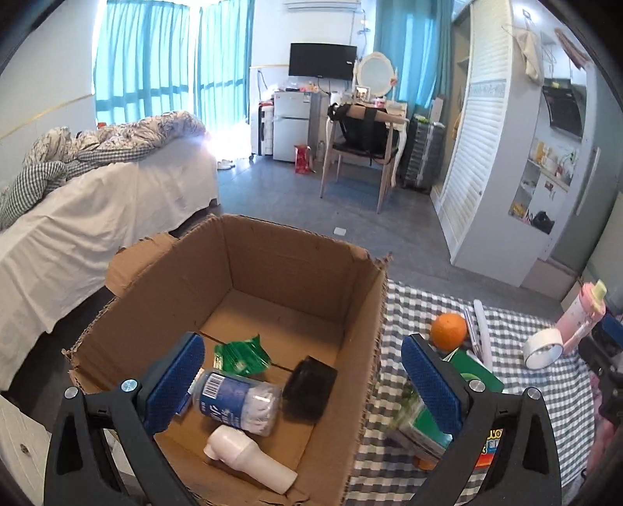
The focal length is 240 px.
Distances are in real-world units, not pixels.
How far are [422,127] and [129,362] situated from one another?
95.34 inches

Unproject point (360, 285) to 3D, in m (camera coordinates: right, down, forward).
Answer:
(0.074, 0.023, 0.297)

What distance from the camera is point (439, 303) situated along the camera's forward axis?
0.339 meters

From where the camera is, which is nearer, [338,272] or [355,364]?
[355,364]

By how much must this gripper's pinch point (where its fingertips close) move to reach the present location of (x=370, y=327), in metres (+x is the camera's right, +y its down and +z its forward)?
(0.064, 0.021, 0.081)

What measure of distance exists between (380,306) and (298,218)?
138.3 cm

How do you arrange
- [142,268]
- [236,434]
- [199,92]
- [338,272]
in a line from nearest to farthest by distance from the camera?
1. [236,434]
2. [142,268]
3. [338,272]
4. [199,92]

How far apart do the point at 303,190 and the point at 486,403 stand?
6.459 feet

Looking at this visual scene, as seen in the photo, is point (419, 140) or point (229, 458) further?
point (419, 140)

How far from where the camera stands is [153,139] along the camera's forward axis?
0.859 meters

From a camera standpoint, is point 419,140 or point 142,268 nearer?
point 142,268

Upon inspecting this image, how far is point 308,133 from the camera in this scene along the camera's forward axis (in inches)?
85.03

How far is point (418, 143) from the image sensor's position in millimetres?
1825

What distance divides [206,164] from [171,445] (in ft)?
4.908

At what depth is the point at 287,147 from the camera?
91.13 inches

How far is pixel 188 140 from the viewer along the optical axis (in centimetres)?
111.0

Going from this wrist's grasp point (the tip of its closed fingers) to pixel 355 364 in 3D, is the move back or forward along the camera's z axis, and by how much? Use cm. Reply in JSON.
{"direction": "forward", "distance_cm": 7.5}

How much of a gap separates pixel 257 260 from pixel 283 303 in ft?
0.273

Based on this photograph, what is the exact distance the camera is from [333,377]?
261 millimetres

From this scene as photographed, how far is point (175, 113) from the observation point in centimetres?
88.2

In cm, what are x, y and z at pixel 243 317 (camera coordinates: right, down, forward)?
(-9.3, 7.9, 36.7)

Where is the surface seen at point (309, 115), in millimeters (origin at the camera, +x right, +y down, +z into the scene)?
(74, -1502, 2038)

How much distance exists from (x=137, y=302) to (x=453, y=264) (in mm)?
1540

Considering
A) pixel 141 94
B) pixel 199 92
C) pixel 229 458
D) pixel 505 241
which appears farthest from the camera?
pixel 199 92

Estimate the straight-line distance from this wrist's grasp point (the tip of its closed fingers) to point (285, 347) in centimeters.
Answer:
21.6

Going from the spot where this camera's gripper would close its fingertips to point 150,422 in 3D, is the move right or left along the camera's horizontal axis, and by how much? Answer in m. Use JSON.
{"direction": "left", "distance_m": 0.047}

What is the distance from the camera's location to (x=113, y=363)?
0.180 m
